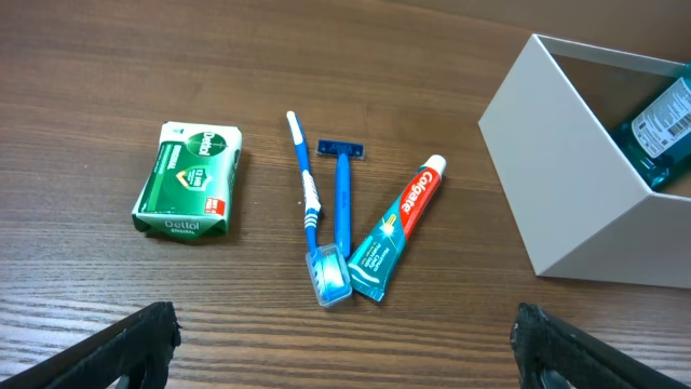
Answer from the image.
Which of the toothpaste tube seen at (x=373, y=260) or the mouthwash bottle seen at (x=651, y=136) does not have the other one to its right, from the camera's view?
The mouthwash bottle
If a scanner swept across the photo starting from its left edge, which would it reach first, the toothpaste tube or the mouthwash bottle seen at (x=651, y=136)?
The toothpaste tube
